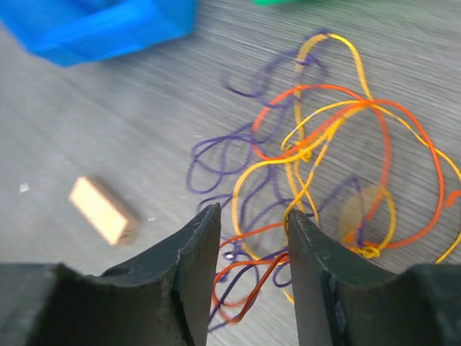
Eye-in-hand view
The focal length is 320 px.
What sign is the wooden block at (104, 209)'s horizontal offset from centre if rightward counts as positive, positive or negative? Negative
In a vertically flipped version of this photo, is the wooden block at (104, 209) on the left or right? Left
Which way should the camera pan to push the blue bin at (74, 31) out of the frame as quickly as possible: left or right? Right
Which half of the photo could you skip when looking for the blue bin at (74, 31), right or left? Right
